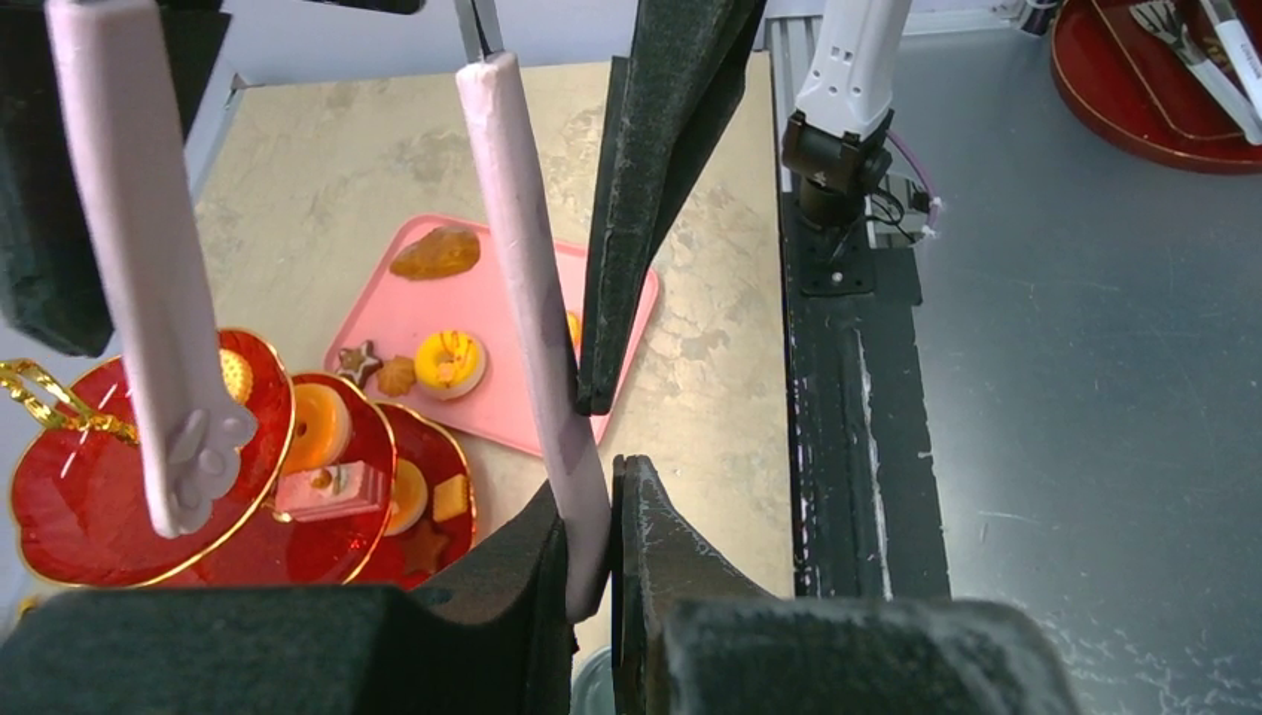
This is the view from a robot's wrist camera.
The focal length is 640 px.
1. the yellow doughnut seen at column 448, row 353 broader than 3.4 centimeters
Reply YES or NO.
YES
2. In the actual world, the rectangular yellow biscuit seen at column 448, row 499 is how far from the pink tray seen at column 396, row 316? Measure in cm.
22.1
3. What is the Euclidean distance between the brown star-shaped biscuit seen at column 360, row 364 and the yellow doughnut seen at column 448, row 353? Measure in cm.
9.9
